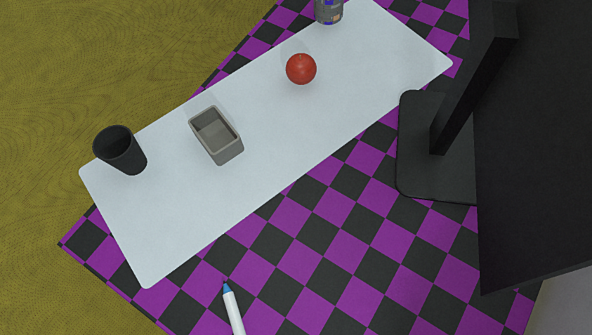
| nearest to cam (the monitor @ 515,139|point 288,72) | The monitor @ 515,139. |
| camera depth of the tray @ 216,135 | 695 millimeters. |
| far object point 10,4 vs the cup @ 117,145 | Point 10,4. |
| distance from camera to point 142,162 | 661 millimeters. |
